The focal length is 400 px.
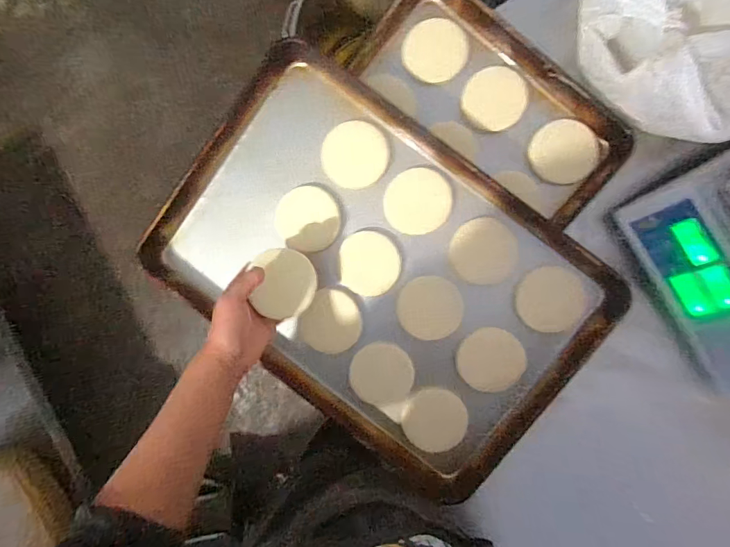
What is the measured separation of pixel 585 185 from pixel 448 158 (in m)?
0.212

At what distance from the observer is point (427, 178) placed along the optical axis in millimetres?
581

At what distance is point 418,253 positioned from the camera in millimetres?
596

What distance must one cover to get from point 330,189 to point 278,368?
0.921ft

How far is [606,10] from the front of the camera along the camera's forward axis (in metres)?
0.562

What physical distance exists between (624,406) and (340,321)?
0.534 metres

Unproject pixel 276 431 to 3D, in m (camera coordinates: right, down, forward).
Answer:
(-0.122, 0.218, 0.555)

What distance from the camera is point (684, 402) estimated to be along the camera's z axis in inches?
26.37

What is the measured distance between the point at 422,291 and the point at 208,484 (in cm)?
37.1

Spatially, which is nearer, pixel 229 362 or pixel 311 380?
pixel 229 362

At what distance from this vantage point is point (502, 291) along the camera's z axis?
1.935 feet

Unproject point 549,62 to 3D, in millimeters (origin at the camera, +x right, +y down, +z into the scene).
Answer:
(274, -313, 598)

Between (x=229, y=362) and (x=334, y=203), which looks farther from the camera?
(x=334, y=203)

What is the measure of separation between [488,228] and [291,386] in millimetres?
371

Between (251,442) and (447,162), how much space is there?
466 millimetres

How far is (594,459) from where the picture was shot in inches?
29.06

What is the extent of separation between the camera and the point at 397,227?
1.963ft

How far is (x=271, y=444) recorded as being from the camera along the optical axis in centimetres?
54.2

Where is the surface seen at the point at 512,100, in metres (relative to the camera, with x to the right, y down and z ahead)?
(0.219, -0.257, 0.597)

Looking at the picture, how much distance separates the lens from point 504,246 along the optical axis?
1.901 ft
